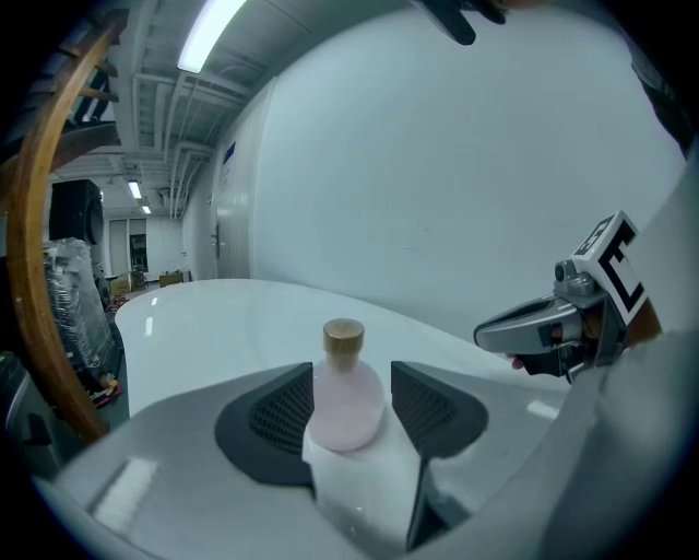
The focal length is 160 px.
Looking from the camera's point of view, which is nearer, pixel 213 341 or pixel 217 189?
pixel 213 341

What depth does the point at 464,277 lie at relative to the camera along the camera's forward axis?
13.24 inches

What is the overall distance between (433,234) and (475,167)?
19.1 centimetres

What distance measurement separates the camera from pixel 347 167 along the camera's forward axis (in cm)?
45.4

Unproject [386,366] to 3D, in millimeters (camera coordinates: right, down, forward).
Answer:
(50, 123, 223)

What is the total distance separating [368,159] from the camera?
414 millimetres

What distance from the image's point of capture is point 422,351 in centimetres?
25.7

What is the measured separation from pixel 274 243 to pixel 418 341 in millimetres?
701

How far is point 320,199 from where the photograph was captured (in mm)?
528

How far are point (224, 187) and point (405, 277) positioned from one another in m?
1.570

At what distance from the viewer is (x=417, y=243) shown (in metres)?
0.385

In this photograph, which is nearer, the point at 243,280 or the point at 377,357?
the point at 377,357

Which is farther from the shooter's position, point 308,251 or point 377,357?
point 308,251

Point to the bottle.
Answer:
(347,395)

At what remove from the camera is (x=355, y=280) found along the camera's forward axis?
0.501 metres

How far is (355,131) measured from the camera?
41.6 cm

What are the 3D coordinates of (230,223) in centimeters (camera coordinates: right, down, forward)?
(-88.0, -43.1, 101.1)

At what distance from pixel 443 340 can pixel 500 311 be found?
6.53 inches
